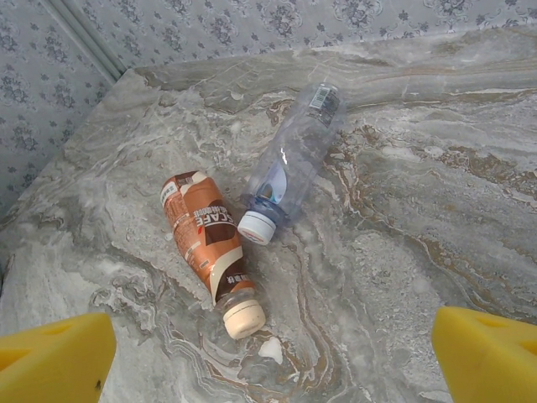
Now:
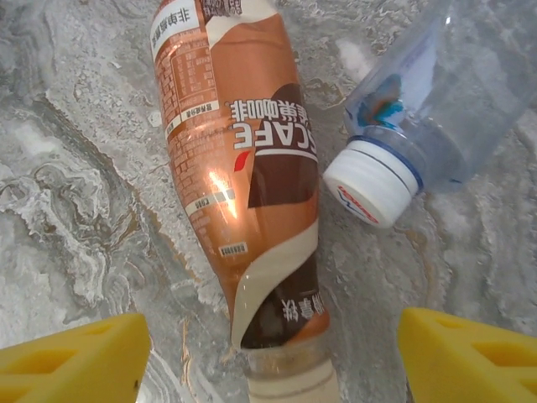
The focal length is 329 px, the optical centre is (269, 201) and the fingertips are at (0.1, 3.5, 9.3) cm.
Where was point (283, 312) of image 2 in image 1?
[227, 281]
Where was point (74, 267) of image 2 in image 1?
[139, 318]
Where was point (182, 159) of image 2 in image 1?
[179, 237]
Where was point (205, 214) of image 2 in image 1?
[191, 254]
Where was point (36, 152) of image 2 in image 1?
[111, 272]
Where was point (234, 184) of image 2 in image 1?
[199, 238]
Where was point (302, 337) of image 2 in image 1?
[237, 288]
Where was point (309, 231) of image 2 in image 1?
[236, 249]
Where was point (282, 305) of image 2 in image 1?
[227, 278]
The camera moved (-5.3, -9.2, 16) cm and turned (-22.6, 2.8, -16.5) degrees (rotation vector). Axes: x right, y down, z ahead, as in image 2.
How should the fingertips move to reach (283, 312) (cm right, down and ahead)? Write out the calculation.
Match in image 1: (227, 281)
Lens distortion: small
Corrected for the turn = (227, 281) rotated by (22.6, -2.8, 16.5) degrees = (209, 134)
Disparity in y = 134 − 312 = -178 px
Pixels from centre = 134 − 201 = -67 px
Depth = (focal length × move down − pixels from centre × move ahead) / disparity = (329 × (-9.2) − (-67) × 16) / (-178) = (-3026.8 − (-1072)) / (-178) = -1954.8 / (-178) = 11.0 cm
Right of the camera = (x − centre x) × depth / focal length = (283 − 269) × 11.0 / 329 = 0.5 cm
Down from the camera = (y − centre y) × depth / focal length = (312 − 201) × 11.0 / 329 = 3.7 cm
Offset = (right, down, depth) − fingertips = (0.5, 3.7, 11.0) − (0.1, 3.5, 9.3) = (0.4, 0.2, 1.7) cm
Between the fingers? maybe
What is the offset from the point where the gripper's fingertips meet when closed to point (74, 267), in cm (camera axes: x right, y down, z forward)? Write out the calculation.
Match in image 1: (139, 318)
Lens distortion: small
Corrected for the turn = (139, 318) rotated by (22.6, -2.8, 16.5) degrees = (116, 144)
Disparity in y = 144 − 267 = -123 px
Pixels from centre = 144 − 201 = -57 px
Depth = (focal length × move down − pixels from centre × move ahead) / disparity = (329 × (-9.2) − (-57) × 16) / (-123) = (-3026.8 − (-912)) / (-123) = -2114.8 / (-123) = 17.2 cm
Right of the camera = (x − centre x) × depth / focal length = (74 − 269) × 17.2 / 329 = -10.2 cm
Down from the camera = (y − centre y) × depth / focal length = (267 − 201) × 17.2 / 329 = 3.5 cm
Offset = (right, down, depth) − fingertips = (-10.2, 3.5, 17.2) − (0.1, 3.5, 9.3) = (-10.3, 0.0, 7.9) cm
Between the fingers? no
